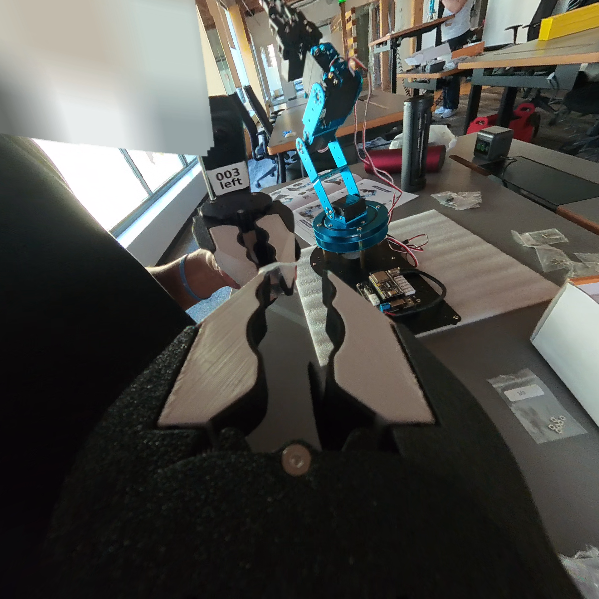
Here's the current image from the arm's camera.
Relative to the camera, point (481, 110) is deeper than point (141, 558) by three thousand four hundred fifty-one millimetres.
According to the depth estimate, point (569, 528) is one hundred seventy-four millimetres from the camera.
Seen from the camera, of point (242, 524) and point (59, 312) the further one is point (59, 312).
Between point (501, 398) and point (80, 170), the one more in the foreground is point (501, 398).
